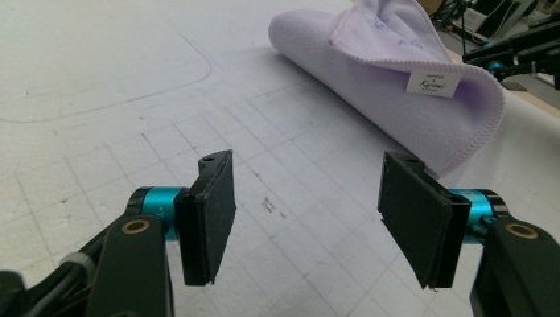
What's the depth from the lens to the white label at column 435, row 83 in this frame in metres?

0.182

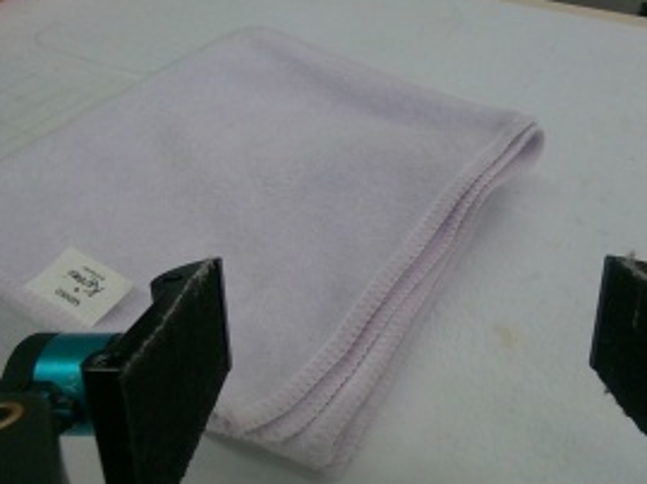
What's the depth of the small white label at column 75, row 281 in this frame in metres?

0.161

